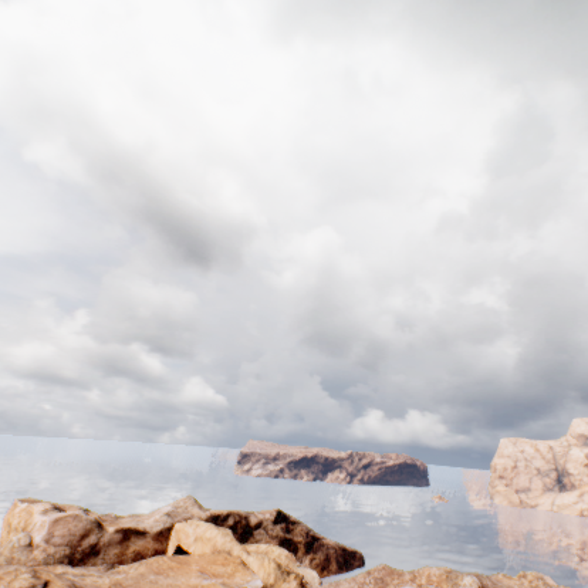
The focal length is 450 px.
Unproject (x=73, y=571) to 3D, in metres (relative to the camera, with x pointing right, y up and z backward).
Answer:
(-19.56, -25.41, -39.34)

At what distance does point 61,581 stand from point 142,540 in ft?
79.9

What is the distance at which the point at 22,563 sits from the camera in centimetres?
4626

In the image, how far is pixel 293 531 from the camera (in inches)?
2728

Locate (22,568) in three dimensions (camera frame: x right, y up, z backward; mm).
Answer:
(-19688, -20556, -32379)

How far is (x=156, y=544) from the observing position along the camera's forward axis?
5436 centimetres

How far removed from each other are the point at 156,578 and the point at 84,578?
19.2 ft

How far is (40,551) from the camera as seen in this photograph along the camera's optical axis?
48.0 metres

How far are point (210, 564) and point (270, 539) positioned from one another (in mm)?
25813

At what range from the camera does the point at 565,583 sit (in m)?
71.9

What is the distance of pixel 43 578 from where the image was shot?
1238 inches

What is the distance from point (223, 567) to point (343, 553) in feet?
124

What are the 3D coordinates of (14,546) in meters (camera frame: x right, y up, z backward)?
(-29.89, -27.98, -48.22)

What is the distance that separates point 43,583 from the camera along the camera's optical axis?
100 ft

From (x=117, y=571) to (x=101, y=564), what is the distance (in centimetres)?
1094

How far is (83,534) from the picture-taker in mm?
50793

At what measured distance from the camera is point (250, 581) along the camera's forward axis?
39214 millimetres
